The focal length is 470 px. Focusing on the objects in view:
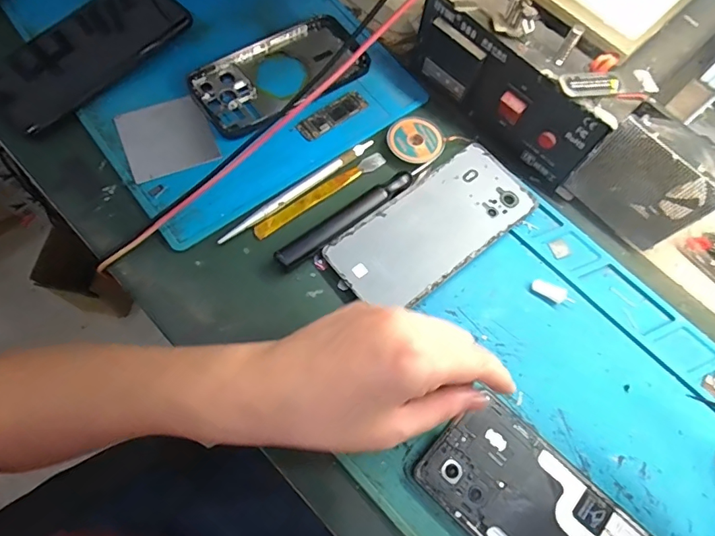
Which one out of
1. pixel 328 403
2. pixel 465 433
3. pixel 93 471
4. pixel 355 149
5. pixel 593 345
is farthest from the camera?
pixel 93 471

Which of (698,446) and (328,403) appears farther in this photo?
(698,446)

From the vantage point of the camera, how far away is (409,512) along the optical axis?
28.0 cm

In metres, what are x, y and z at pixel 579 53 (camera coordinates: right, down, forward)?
(0.148, -0.143, 0.315)

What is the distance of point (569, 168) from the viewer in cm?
34.7

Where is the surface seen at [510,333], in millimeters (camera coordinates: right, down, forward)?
(109, 46, 331)

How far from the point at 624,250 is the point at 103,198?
397mm

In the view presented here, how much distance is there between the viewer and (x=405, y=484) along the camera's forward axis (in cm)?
28.7

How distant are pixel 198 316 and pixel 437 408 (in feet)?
0.56

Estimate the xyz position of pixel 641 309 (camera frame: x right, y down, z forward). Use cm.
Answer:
(20.7, 3.0, 34.2)

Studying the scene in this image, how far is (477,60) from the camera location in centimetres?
33.6

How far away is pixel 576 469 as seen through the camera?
0.956ft

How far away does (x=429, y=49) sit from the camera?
365 millimetres

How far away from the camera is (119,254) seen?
323 millimetres

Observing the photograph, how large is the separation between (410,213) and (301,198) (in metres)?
0.08

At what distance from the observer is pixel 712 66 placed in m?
0.42

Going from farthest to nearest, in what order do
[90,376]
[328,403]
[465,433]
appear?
1. [465,433]
2. [90,376]
3. [328,403]

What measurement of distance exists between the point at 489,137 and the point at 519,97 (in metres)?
0.05

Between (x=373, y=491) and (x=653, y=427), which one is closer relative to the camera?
(x=373, y=491)

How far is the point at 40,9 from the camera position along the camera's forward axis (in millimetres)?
393

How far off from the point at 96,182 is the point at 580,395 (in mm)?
376

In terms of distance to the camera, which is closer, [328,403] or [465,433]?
[328,403]

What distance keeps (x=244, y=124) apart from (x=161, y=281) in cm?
14.1
